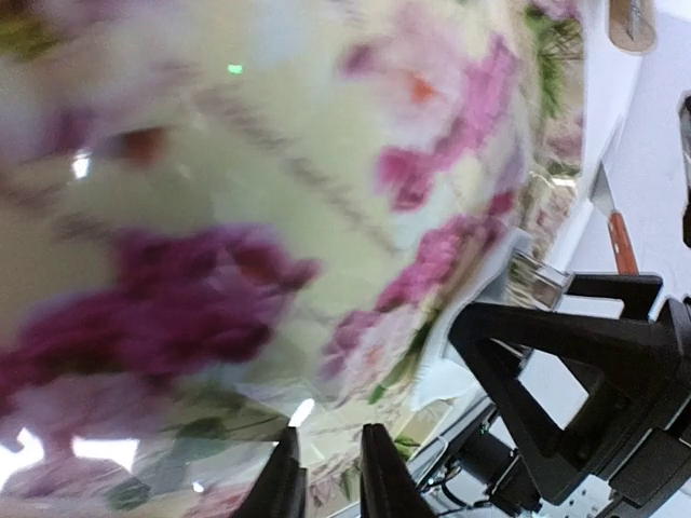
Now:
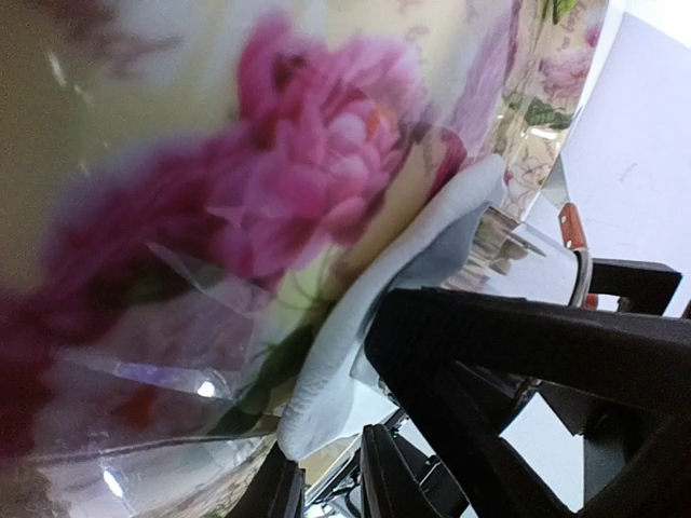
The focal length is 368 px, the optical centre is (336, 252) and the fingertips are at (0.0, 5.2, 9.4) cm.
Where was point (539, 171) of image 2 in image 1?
[563, 206]
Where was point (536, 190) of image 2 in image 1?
[564, 220]
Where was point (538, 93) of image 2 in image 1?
[551, 156]
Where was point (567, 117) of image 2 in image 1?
[576, 165]
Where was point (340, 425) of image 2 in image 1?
[438, 390]
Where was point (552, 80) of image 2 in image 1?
[559, 148]
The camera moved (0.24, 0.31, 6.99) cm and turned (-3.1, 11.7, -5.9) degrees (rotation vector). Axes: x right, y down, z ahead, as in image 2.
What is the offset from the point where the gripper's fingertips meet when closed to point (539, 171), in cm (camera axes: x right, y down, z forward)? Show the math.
In image 1: (563, 206)
Lens distortion: too large to triangulate
Estimated depth ≈ 13.7 cm
Right of the camera ≈ 8.6 cm
Down from the camera ≈ -3.4 cm
From the fingertips = (right, down, depth) - fingertips = (8.6, -3.4, 13.7) - (0.0, 5.2, 9.4) = (8.6, -8.6, 4.3) cm
Between the fingers? no
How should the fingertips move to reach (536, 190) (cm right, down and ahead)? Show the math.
In image 1: (564, 220)
Lens distortion: too large to triangulate
Estimated depth ≈ 13.9 cm
Right of the camera ≈ 8.5 cm
Down from the camera ≈ -2.6 cm
From the fingertips = (right, down, depth) - fingertips = (8.5, -2.6, 13.9) - (0.0, 5.2, 9.4) = (8.5, -7.8, 4.5) cm
Between the fingers? no
